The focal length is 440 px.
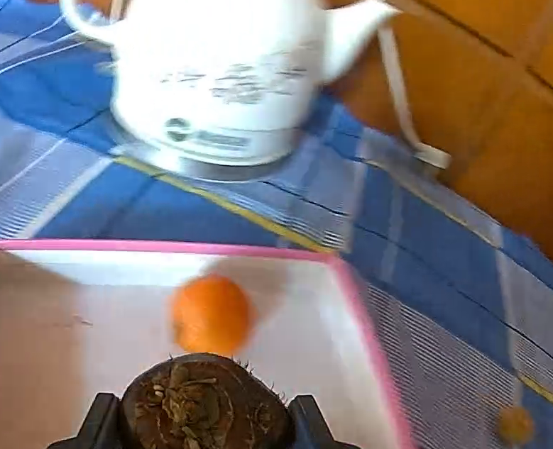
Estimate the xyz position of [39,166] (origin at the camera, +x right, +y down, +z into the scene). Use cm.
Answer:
(-15.4, -4.3, 25.7)

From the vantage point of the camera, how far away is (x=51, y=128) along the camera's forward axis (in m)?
0.288

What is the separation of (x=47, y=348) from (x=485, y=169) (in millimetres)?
468

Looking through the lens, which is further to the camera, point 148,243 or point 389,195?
point 389,195

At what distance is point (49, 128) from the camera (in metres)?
0.288

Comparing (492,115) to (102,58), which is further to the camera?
(492,115)

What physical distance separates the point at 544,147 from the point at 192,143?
0.388 m

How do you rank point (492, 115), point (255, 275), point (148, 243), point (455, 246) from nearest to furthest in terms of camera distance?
point (148, 243), point (255, 275), point (455, 246), point (492, 115)

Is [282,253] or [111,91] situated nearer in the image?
[282,253]

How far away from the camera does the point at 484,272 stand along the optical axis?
365mm

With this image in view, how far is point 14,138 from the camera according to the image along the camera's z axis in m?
0.267

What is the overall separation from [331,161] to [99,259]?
0.796 feet

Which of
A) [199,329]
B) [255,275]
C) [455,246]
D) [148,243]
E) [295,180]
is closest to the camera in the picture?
[199,329]

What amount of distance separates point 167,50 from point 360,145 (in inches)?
9.28

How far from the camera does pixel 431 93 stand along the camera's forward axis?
433 mm

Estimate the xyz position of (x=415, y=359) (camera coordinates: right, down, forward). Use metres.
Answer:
(0.088, 0.080, 0.252)

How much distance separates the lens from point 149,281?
212 mm

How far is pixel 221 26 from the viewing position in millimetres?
244

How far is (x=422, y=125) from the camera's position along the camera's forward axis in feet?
1.495

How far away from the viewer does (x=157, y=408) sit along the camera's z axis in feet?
0.320

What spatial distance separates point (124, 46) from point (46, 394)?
0.751ft

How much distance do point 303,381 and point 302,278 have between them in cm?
5.8

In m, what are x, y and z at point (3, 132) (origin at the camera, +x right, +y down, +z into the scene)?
(-0.191, -0.074, 0.265)
